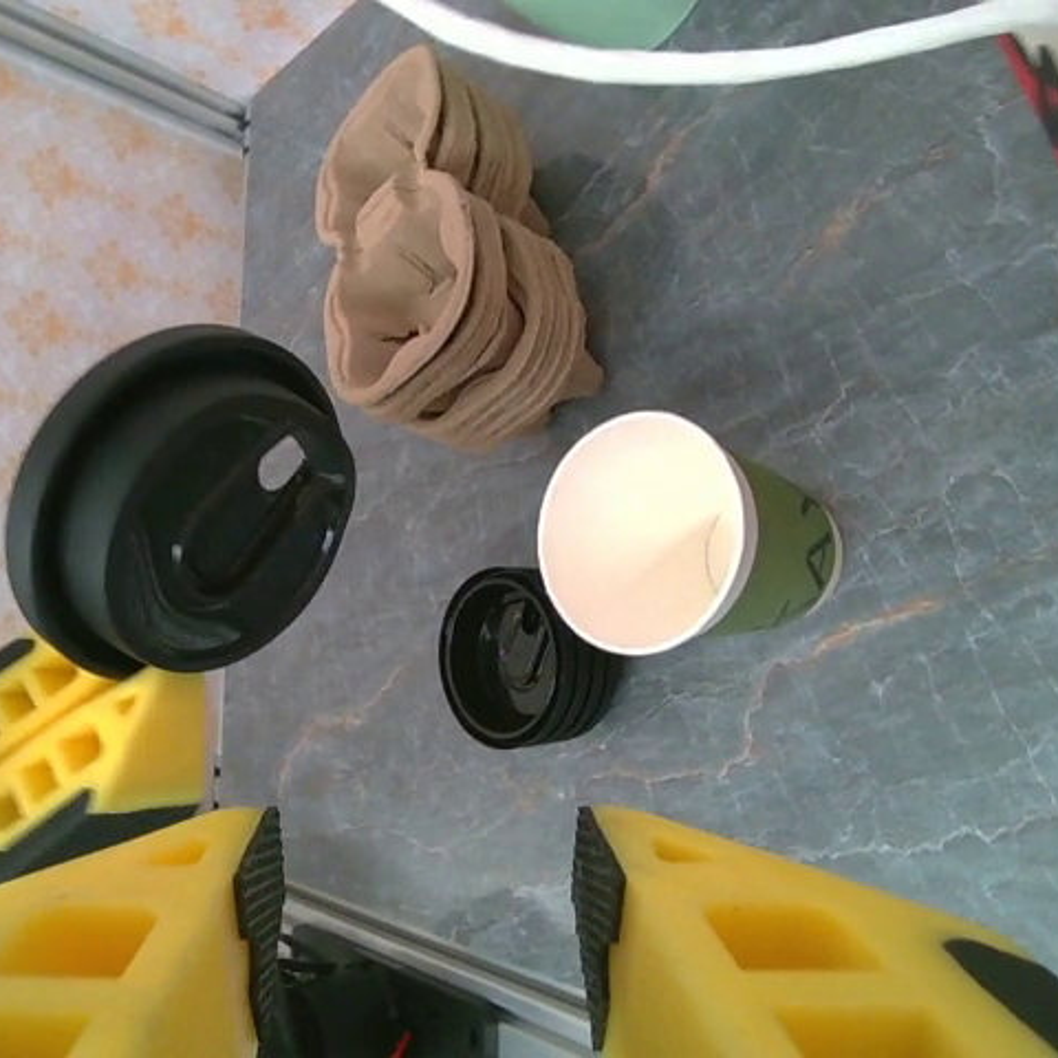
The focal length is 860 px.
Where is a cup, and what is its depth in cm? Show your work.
Location: (649, 536)
Endpoints: (552, 478), (787, 621)
Size in pixels = sqrt((787 - 552)^2 + (621 - 478)^2) = 275 px
Physical size ≈ 10.9 cm
Distance = focal length * physical size / size in pixels = 860 * 10.9 / 275 = 34.1 cm
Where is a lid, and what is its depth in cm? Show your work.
Location: (186, 530)
Endpoints: (75, 663), (283, 351)
Size in pixels = sqrt((283 - 75)^2 + (663 - 351)^2) = 375 px
Physical size ≈ 8.5 cm
Distance = focal length * physical size / size in pixels = 860 * 8.5 / 375 = 19.5 cm
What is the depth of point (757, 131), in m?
0.413
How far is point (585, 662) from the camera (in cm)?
40.4
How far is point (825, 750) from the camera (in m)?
0.358
